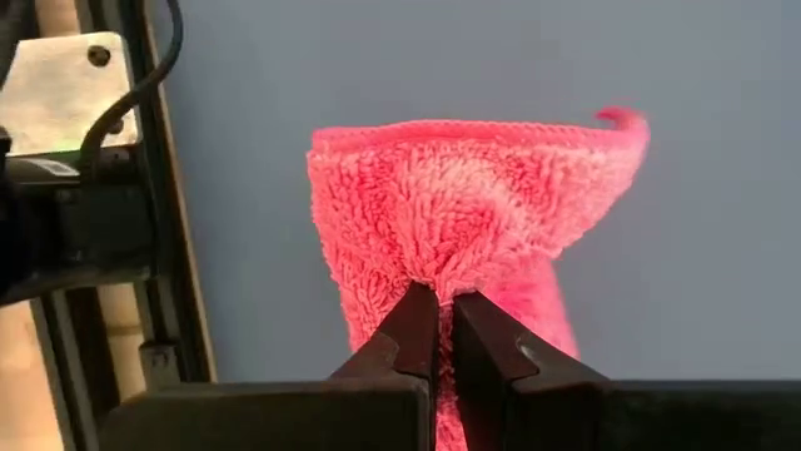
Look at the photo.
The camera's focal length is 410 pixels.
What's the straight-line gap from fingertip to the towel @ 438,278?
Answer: Approximately 0.5 inches
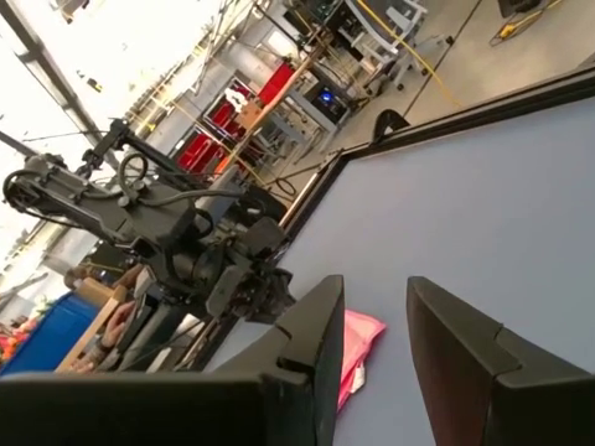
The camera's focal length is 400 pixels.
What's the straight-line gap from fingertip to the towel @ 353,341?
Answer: Approximately 10.5 inches
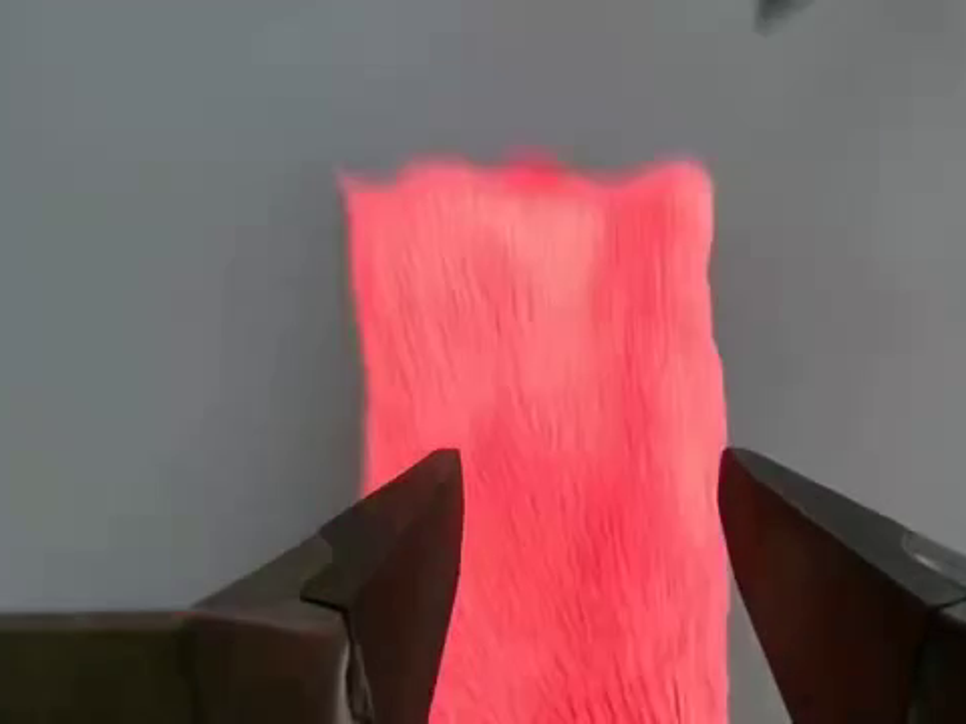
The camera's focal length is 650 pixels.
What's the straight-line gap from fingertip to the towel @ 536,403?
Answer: Approximately 2.1 inches
